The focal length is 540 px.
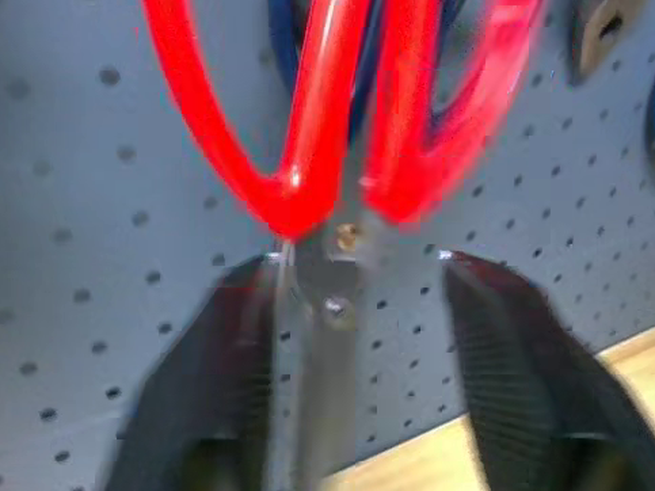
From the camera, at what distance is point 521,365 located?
0.230ft

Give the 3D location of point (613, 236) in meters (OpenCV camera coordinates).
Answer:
(0.167, -0.005, 0.316)

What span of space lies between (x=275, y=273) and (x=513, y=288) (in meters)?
0.04

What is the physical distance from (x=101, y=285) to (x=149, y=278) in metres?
0.02

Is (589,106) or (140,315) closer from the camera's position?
(140,315)

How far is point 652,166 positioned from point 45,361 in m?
0.31

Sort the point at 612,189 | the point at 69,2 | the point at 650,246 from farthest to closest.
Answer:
the point at 650,246, the point at 612,189, the point at 69,2

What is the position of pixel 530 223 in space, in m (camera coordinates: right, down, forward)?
(0.101, -0.011, 0.271)

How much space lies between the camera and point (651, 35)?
9.68 inches

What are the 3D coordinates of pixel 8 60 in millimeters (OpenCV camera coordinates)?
(-88, -51, 143)

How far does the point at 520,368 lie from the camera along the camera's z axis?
2.77 inches

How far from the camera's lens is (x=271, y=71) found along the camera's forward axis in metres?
0.17

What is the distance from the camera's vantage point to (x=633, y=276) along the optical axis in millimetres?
352

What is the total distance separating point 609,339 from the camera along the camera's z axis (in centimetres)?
37.5

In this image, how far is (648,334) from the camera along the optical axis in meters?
0.38

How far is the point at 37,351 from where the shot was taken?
191 mm

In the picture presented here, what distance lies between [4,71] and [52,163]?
0.03m

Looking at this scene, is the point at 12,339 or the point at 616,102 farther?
the point at 616,102

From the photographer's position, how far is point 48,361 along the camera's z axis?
0.640ft

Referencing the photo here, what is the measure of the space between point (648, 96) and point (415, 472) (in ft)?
0.76

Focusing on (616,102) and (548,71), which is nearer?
(548,71)

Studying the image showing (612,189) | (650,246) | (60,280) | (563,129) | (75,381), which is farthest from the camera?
(650,246)

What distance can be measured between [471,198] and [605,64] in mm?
86
